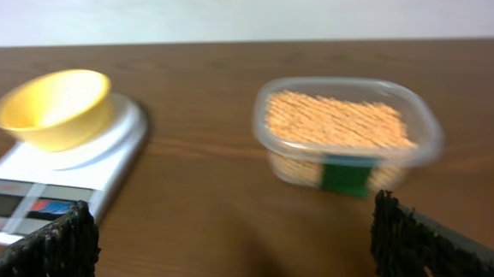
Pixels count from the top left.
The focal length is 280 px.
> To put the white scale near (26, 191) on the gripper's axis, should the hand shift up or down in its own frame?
down
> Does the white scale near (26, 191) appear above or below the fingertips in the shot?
above
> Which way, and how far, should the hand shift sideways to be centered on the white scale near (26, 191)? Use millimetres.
218 mm left
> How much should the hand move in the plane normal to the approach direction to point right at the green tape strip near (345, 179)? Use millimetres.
111 mm right, then 80 mm down
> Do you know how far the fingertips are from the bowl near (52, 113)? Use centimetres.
35.5 cm
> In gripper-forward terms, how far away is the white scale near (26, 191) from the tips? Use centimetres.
16.8 cm
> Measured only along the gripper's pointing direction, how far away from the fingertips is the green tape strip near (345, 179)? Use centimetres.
14.9 cm
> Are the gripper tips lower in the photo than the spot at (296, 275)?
no
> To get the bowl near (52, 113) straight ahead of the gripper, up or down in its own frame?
down
